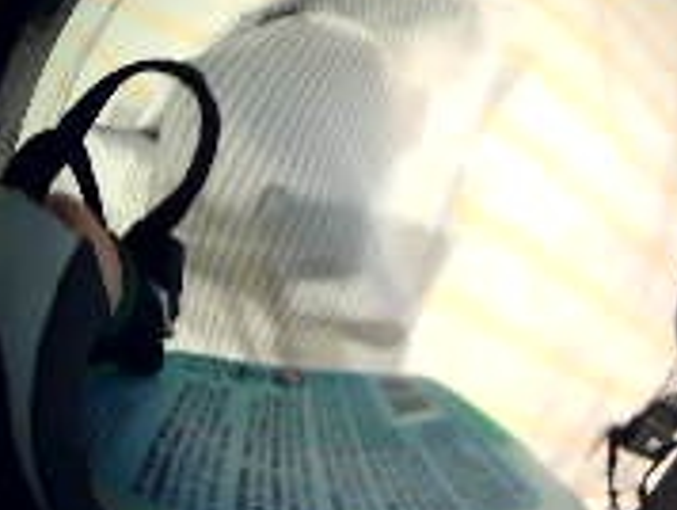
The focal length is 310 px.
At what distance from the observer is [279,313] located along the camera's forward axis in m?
0.211

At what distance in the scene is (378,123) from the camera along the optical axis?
18.5cm

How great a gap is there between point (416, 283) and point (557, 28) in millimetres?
232

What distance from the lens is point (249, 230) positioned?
0.681ft

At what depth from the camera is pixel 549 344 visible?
0.186 metres

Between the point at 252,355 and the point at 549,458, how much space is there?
0.263 meters

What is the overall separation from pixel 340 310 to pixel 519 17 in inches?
10.12

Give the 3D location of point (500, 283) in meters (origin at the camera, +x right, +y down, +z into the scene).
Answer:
(0.106, 0.021, 0.188)

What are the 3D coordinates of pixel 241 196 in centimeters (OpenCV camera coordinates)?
(-6.7, -3.7, 20.6)

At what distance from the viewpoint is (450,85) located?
0.176m

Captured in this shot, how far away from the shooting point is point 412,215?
0.189 metres

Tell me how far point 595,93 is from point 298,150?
0.225 metres

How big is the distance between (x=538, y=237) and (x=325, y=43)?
20.1 centimetres

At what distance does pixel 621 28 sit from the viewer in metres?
0.139

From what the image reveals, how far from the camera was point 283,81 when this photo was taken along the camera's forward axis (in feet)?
0.627

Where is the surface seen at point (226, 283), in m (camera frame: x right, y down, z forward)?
(-0.080, 0.020, 0.215)

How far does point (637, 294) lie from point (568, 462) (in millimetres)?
177

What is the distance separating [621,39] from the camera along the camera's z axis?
5.55 inches
